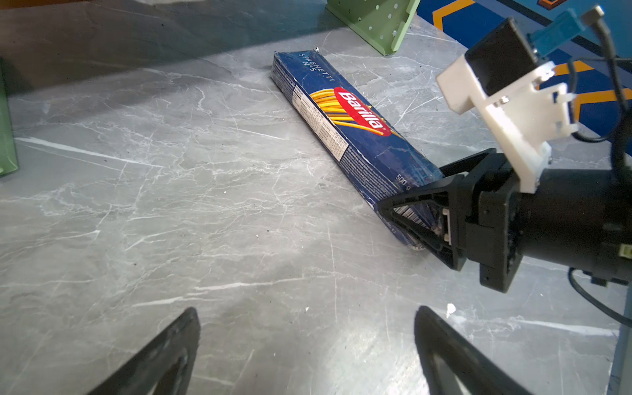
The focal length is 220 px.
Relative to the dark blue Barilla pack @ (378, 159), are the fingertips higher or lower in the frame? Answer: The fingertips are lower in the frame.
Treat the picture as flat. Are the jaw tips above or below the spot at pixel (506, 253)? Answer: In the picture, the jaw tips are below the spot at pixel (506, 253).
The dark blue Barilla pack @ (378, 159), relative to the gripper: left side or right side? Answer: Right, as far as I can tell.
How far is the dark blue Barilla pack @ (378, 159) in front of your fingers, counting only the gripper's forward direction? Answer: Estimated 14.0 centimetres.
